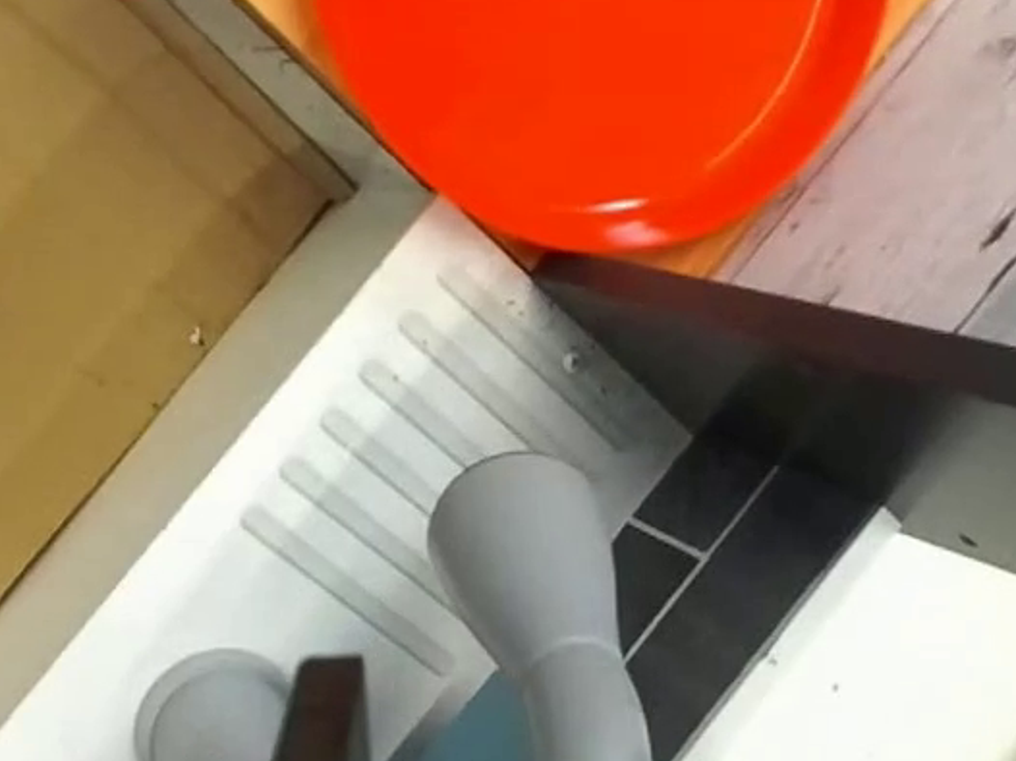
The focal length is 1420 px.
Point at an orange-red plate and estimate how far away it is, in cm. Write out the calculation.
Pixel: (599, 8)
Edge pixels: (331, 48), (872, 48)
Span in pixels = 872 − 331 = 541 px
True span ≈ 16.4 cm
Depth = focal length × true span / span in pixels = 1420 × 16.4 / 541 = 43.0 cm
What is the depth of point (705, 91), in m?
0.427
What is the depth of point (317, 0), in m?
0.381
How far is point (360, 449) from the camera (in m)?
0.426
